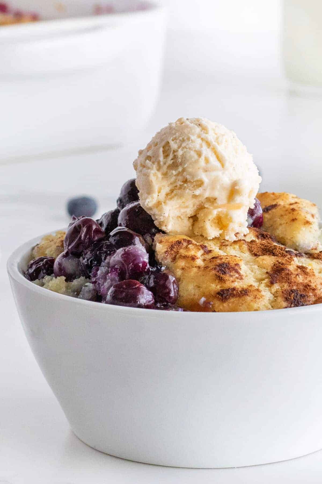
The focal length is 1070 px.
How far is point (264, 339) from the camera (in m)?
0.340
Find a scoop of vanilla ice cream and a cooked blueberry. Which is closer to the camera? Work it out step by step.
Scoop of vanilla ice cream: pixel (197, 179), depth ~ 38.4 cm
Cooked blueberry: pixel (130, 295), depth ~ 34.8 cm
Depths: 34.8 < 38.4
Closer: cooked blueberry
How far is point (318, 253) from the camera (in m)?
0.392
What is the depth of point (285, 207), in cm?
42.1
